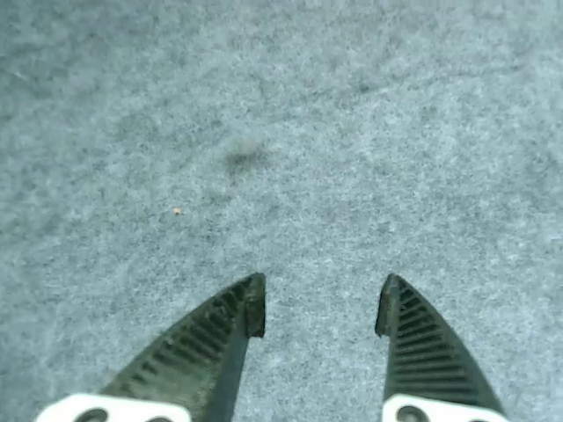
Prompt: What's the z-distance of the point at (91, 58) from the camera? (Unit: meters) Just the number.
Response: 0.179

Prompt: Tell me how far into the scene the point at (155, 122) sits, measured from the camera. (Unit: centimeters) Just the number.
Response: 17.8

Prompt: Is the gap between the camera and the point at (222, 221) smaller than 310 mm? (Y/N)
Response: Y

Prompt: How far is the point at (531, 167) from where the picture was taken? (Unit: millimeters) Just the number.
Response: 182

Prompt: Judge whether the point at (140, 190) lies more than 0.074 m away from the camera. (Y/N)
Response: Y

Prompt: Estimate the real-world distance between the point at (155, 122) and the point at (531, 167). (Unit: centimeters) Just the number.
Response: 17.2

